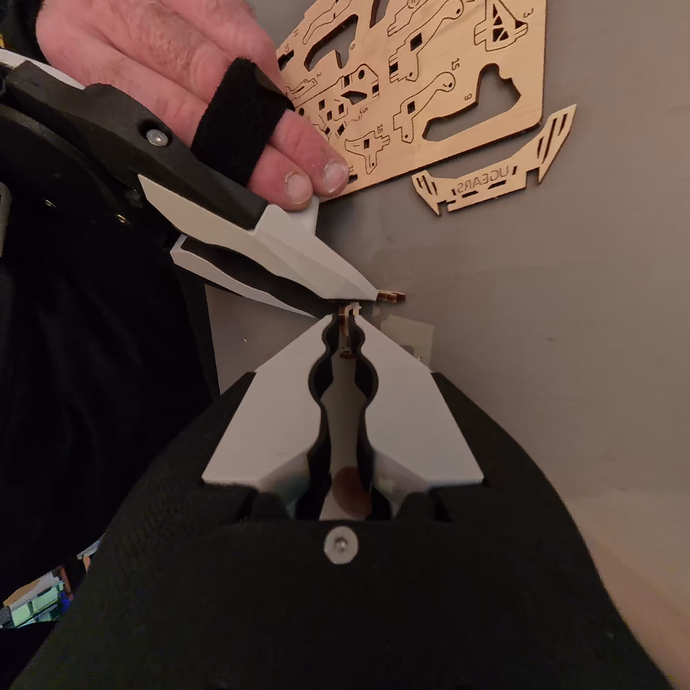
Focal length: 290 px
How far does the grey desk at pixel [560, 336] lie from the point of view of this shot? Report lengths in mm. 111 mm.
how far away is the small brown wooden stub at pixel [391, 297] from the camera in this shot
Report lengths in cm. 14.9 cm.
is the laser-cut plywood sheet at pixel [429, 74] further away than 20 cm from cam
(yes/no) No.
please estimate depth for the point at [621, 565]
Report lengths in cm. 11.3 cm.
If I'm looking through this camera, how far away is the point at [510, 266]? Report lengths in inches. 4.6 in.
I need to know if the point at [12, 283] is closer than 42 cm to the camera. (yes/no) Yes.
